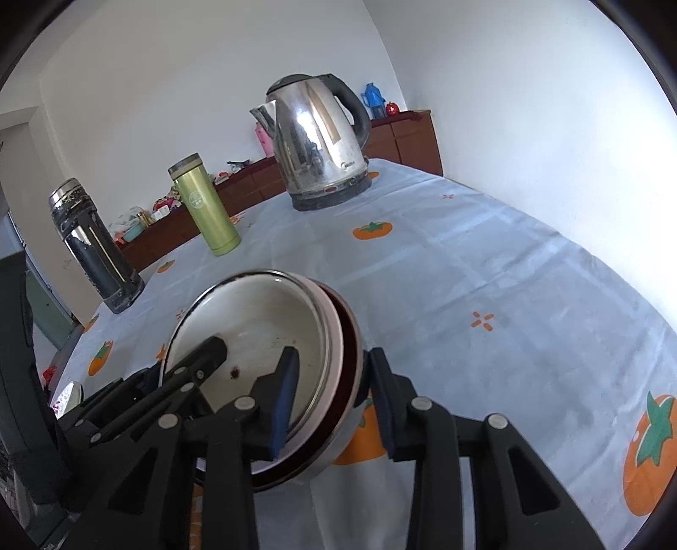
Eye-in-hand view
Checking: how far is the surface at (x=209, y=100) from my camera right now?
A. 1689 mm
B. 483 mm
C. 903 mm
A
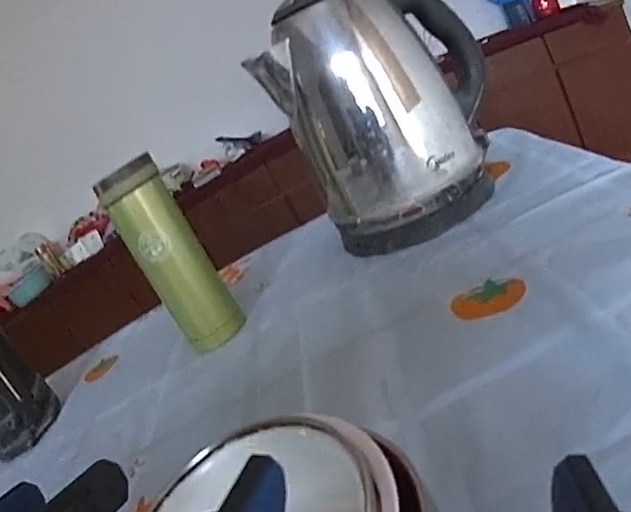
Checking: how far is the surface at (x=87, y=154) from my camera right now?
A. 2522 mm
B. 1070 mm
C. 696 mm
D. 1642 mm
A
